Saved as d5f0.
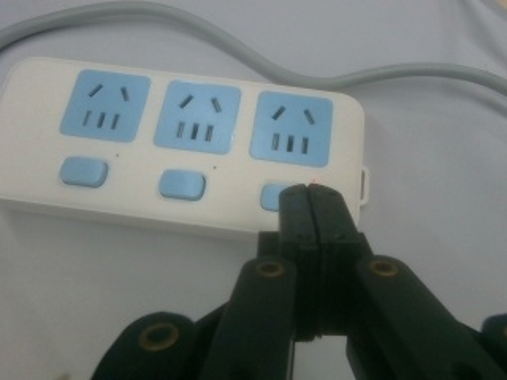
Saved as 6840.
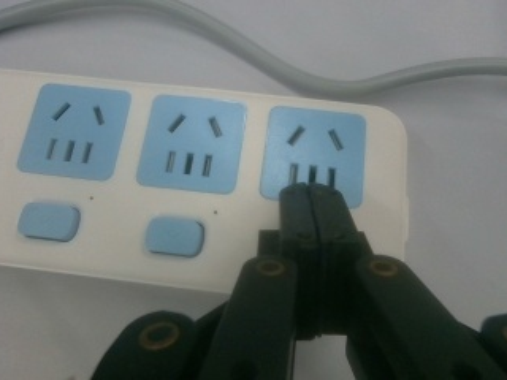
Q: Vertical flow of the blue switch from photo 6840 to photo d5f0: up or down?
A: up
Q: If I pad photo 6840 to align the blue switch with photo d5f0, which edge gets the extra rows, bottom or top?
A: bottom
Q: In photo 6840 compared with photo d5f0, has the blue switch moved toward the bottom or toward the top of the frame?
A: toward the bottom
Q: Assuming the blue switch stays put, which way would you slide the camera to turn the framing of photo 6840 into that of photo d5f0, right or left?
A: right
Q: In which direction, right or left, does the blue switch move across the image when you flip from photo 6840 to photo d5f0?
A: left
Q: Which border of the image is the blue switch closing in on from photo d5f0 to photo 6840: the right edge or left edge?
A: right edge
